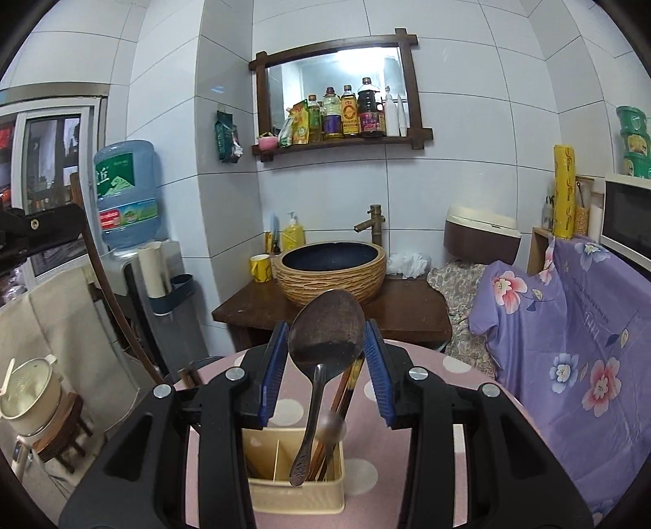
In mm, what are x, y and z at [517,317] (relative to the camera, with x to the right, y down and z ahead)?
(503, 142, 504)

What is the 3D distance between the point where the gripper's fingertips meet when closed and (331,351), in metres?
0.014

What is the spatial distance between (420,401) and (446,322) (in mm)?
665

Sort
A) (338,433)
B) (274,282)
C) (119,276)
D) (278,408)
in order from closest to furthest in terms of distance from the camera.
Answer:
(338,433)
(278,408)
(119,276)
(274,282)

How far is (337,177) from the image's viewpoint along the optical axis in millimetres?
1010

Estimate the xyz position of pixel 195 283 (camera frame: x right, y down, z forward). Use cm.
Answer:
(-51.1, 7.8, 88.4)

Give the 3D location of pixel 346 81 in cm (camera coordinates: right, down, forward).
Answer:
(8.5, -75.7, 84.6)

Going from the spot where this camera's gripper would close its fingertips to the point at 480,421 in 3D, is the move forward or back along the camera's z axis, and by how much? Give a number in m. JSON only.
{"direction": "back", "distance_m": 0.077}

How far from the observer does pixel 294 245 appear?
1.080m

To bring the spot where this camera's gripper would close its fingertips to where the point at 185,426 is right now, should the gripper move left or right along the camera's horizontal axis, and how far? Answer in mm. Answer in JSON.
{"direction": "left", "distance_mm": 46}

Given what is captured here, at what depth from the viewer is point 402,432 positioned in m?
0.337

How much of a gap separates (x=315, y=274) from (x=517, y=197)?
913 mm

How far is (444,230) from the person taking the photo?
86.8cm

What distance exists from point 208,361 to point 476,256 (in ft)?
3.622

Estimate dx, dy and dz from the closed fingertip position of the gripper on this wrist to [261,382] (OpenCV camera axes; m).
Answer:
(-0.022, 0.002, -0.056)

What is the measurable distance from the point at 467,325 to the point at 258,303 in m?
0.684

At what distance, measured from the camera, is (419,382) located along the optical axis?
0.227 feet

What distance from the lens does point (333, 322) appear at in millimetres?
127

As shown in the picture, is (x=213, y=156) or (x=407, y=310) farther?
(x=213, y=156)

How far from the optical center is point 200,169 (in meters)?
0.742

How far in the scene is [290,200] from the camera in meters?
1.096

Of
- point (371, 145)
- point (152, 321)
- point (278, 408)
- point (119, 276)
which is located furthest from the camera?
point (371, 145)

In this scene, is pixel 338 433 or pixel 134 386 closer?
pixel 338 433

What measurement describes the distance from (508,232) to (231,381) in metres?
0.911

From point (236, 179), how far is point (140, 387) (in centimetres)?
108.8

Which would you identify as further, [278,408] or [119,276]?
[119,276]

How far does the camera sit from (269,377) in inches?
3.05
